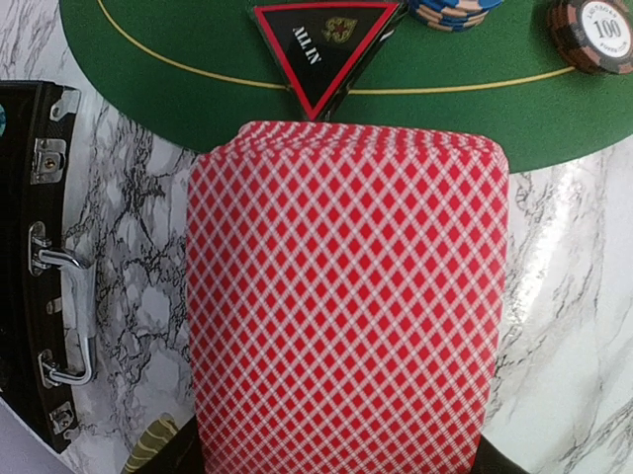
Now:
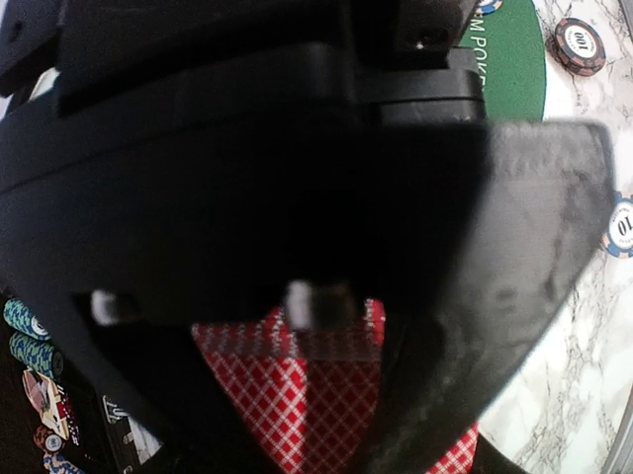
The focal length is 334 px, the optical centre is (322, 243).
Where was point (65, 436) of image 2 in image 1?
out of view
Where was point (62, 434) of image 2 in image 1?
out of view
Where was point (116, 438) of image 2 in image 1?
[35, 302]
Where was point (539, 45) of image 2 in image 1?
out of view
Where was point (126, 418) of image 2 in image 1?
[57, 273]
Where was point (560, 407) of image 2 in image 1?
out of view
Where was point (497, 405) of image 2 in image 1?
[623, 338]
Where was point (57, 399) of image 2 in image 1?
out of view
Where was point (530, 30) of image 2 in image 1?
out of view
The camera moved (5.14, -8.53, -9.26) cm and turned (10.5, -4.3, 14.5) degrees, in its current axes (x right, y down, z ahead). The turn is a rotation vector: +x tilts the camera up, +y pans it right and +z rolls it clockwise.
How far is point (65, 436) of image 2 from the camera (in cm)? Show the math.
In image 1: out of view, so can't triangulate
Depth by eye ~ 28.7 cm
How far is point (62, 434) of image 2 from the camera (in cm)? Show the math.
In image 1: out of view, so can't triangulate
Depth by eye ~ 28.7 cm
